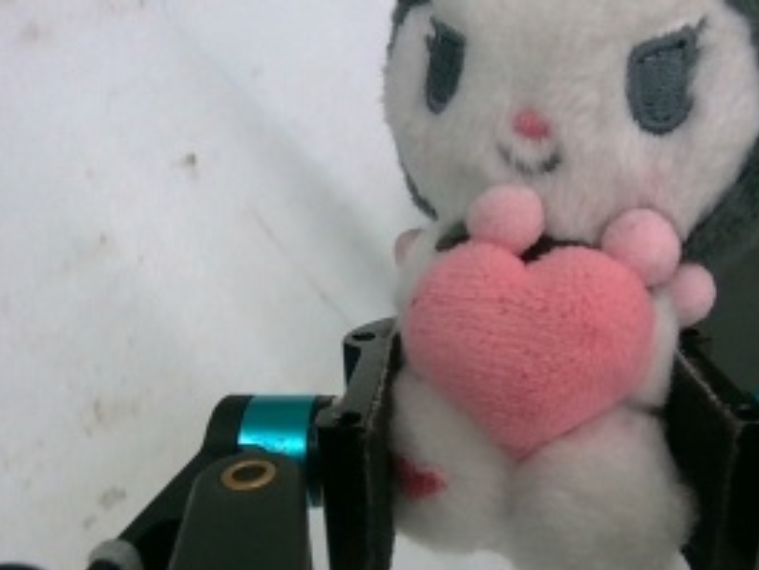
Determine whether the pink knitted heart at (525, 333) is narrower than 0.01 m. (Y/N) N
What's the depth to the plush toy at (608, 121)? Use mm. 74 mm
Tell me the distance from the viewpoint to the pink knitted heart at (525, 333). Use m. 0.074 m
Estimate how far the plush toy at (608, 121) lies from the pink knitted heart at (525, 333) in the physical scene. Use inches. 1.1 in
